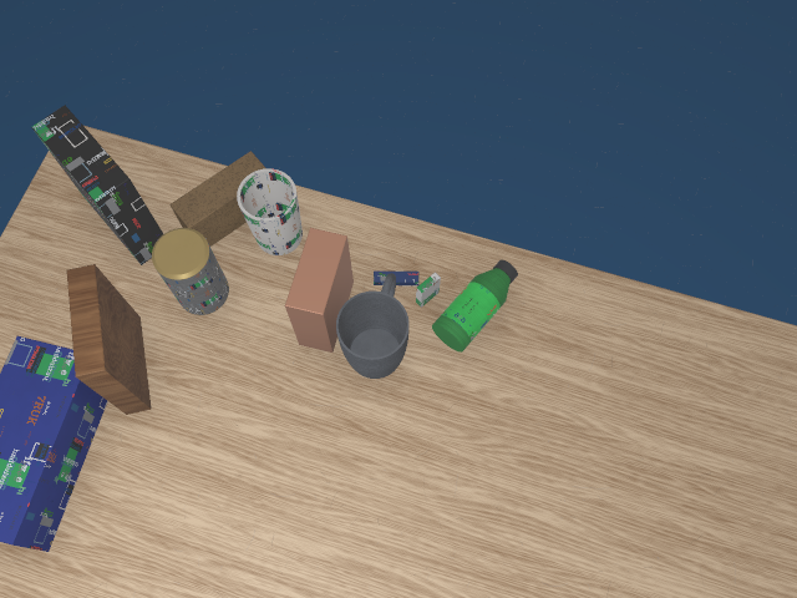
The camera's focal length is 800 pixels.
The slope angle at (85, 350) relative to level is 0 degrees.
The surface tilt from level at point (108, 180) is 0 degrees.
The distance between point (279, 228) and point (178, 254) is 12.7 cm.
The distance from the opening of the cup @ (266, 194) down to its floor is 10.4 cm.
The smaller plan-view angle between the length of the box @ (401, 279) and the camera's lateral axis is 1 degree.
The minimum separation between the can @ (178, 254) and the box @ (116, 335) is 5.2 cm.
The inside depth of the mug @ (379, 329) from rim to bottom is 10.0 cm.
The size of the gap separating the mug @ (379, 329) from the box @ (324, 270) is 1.0 cm.
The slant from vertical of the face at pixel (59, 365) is 90 degrees.
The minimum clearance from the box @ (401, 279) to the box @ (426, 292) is 1.4 cm.
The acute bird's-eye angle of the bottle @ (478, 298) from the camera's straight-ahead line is 41 degrees.
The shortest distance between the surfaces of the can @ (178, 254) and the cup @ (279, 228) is 5.5 cm.
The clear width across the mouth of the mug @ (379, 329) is 7.8 cm.
